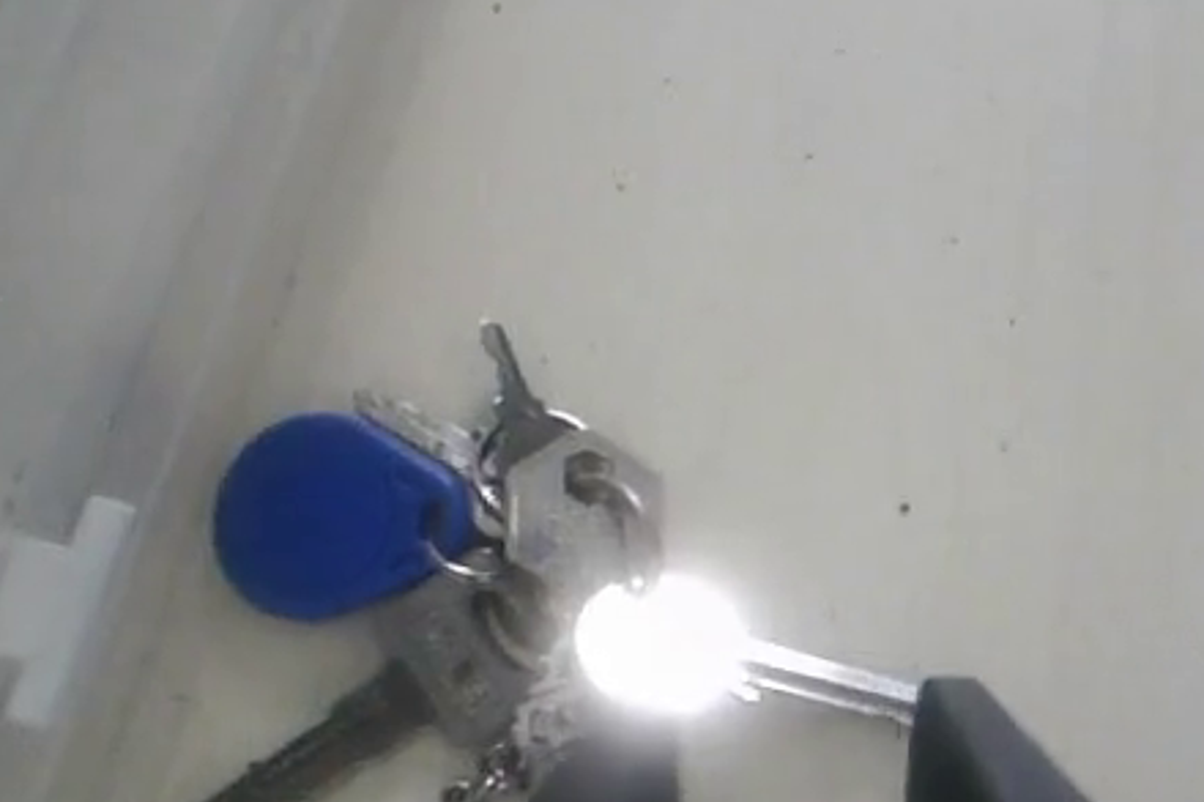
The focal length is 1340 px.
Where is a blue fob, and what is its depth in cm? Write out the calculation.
Location: (326, 515)
Opposite edges: (220, 558), (442, 463)
Size in pixels = sqrt((442 - 220)^2 + (558 - 463)^2) = 241 px
Real size: about 3.5 cm
Distance = focal length * real size / size in pixels = 1340 * 3.5 / 241 = 19.5 cm
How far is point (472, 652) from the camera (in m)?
0.20
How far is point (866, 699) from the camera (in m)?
0.19
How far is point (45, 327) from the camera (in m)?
0.22
